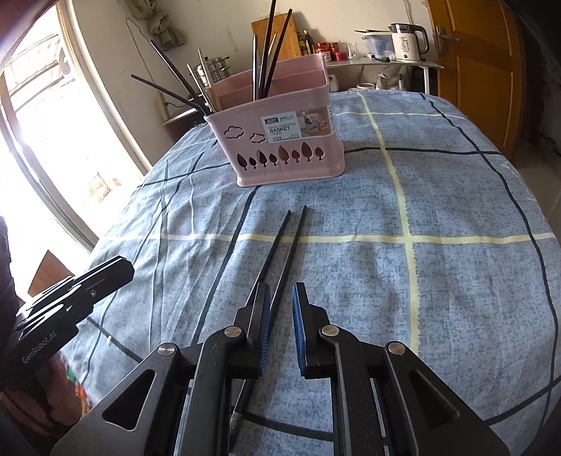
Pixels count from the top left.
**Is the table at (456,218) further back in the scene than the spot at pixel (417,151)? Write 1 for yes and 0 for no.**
0

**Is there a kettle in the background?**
Yes, a kettle stands on the surface at the back.

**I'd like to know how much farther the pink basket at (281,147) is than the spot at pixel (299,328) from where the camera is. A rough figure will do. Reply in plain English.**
The range offset of the pink basket at (281,147) beyond the spot at pixel (299,328) is 6 inches.

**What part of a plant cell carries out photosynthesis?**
The chloroplast

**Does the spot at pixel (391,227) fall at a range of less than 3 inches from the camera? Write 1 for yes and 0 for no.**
0

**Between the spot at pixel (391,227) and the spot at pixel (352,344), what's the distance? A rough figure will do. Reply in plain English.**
Going straight from the spot at pixel (391,227) to the spot at pixel (352,344) covers 5 inches.

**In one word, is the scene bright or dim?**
Bright

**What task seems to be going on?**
Sorting black sticks into a container

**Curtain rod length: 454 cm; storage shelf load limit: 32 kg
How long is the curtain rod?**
The curtain rod is 454 cm long.

